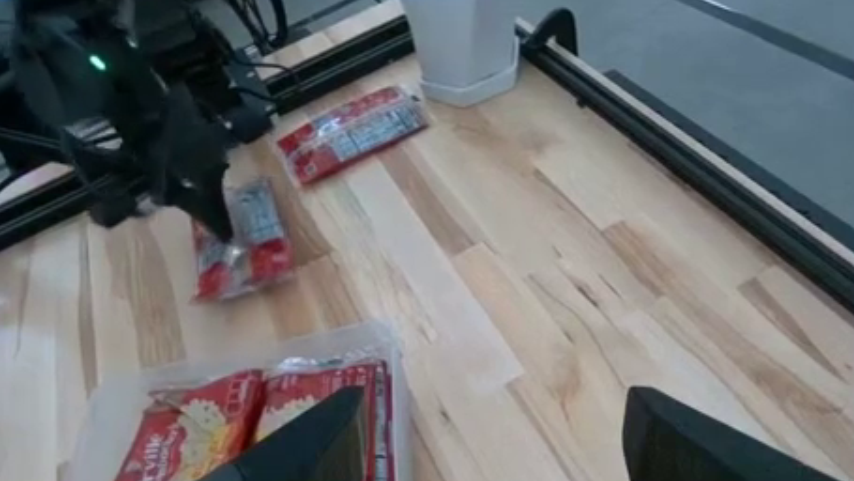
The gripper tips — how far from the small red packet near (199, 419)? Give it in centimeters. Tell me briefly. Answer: The small red packet near (199, 419) lies roughly 39.1 cm from the fingertips.
